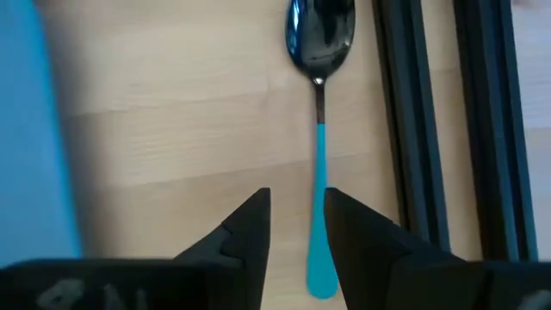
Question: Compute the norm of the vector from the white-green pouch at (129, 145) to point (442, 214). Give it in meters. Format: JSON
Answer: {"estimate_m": null}

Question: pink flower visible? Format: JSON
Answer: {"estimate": false}

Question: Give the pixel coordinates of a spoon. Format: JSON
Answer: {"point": [320, 129]}

